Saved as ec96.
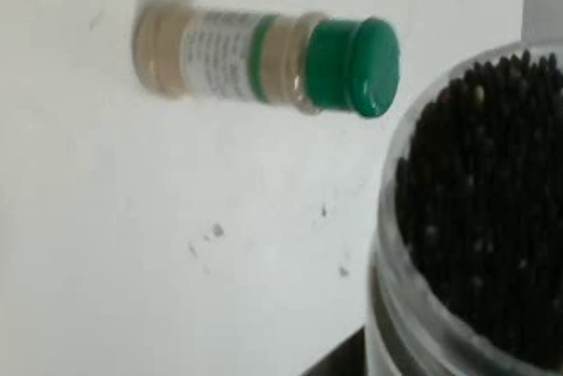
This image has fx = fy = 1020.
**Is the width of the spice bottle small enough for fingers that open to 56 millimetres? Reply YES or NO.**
YES

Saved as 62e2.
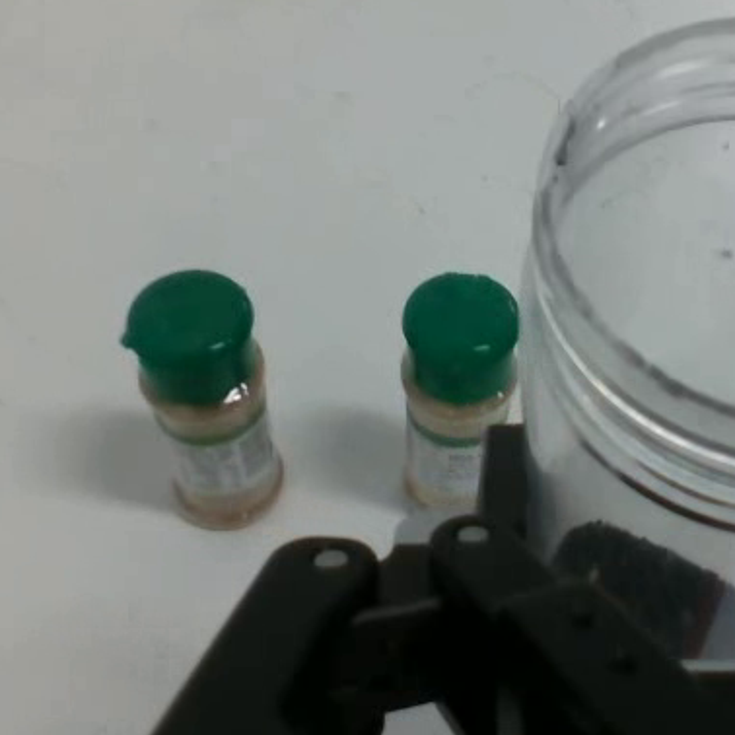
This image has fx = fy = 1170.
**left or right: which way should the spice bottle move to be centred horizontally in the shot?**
right

